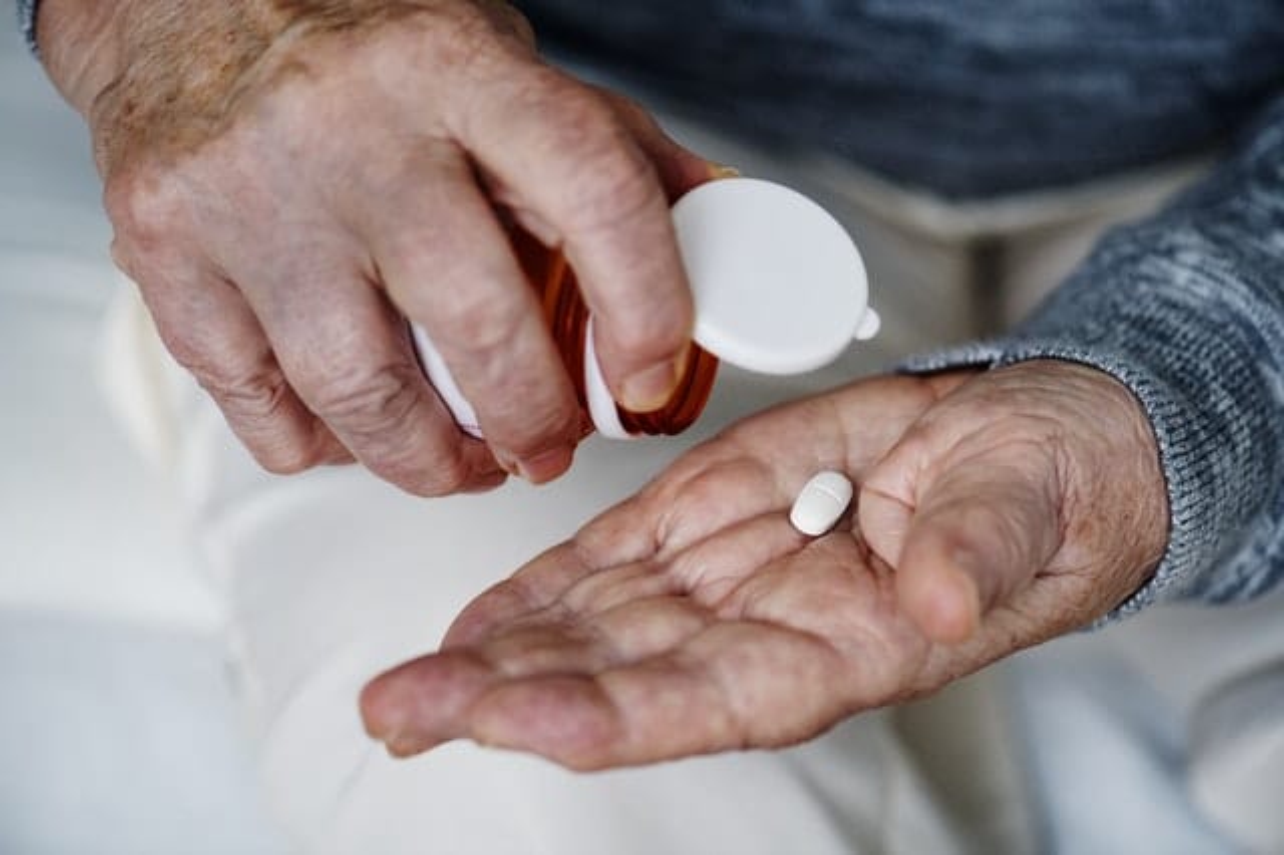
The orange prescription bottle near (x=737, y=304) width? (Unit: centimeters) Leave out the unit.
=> 3.5
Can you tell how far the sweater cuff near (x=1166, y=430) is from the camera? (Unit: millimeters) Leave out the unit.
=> 501
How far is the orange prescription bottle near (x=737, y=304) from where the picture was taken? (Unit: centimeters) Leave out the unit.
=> 46.7
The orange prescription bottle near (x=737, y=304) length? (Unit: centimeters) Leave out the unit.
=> 8.9
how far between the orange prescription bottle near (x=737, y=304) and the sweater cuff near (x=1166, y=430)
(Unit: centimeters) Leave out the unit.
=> 10.2
